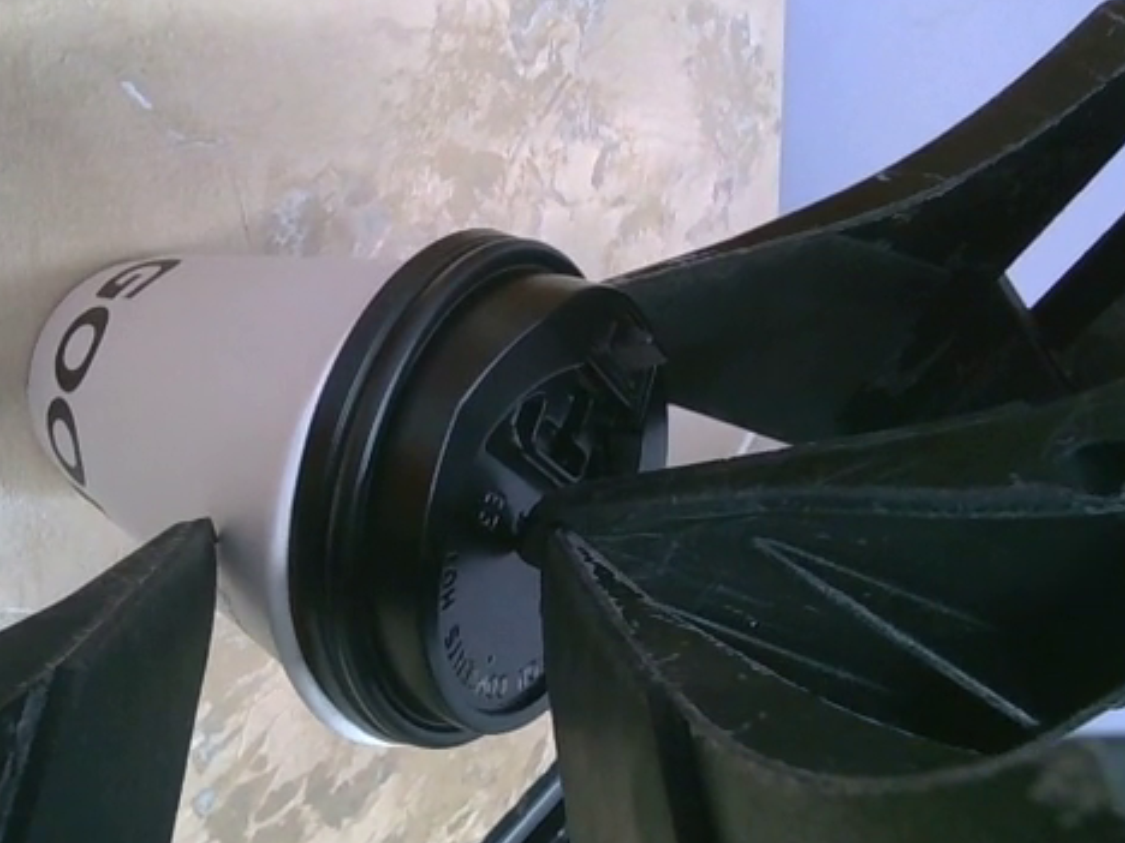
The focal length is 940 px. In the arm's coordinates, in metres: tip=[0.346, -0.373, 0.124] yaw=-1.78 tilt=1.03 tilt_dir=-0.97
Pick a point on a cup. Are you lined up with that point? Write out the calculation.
Cup: at (195, 411)
Where the gripper would land if lowered straight down: (374, 546)
Offset right in the picture: about -0.011 m
Offset up in the picture: about 0.019 m
Picture right, in the arm's axes = (cos(yaw), sin(yaw)) = (cos(-1.78), sin(-1.78)) = (-0.208, -0.978)
Picture up, in the arm's axes = (-sin(yaw), cos(yaw)) = (0.978, -0.208)
Move = offset right * picture right + offset up * picture up = -0.011 * (-0.208, -0.978) + 0.019 * (0.978, -0.208) = (0.021, 0.007) m
New position = tip + move = (0.346, -0.373) + (0.021, 0.007) = (0.367, -0.366) m
Length of the move = sqrt(0.021^2 + 0.007^2) = 0.022 m
Lined up (within 0.02 m)? 0.022 >= 0.02, so no
